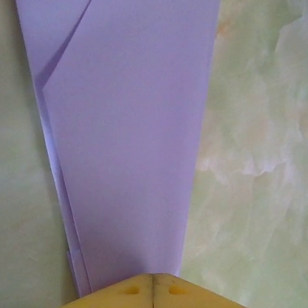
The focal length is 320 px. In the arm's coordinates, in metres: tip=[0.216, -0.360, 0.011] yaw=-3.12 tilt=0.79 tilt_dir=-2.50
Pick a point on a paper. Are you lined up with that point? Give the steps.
Paper: pixel (134, 123)
Spot straight below the gripper: (153, 270)
Error right in the image ≈ -0.010 m
Error up in the image ≈ 0.043 m
Image right, in the arm's axes = (cos(yaw), sin(yaw)) = (cos(-3.12), sin(-3.12)) = (-1.000, -0.022)
Image up, in the arm's axes = (-sin(yaw), cos(yaw)) = (0.022, -1.000)
Move = error right * image right + error up * image up = -0.010 * (-1.000, -0.022) + 0.043 * (0.022, -1.000) = (0.011, -0.043) m
Target = tip + move = (0.216, -0.360) + (0.011, -0.043) = (0.227, -0.403) m
Length of the move = sqrt(0.011^2 + (-0.043)^2) = 0.044 m
Lined up (within 0.02 m)? 0.044 >= 0.02, so no
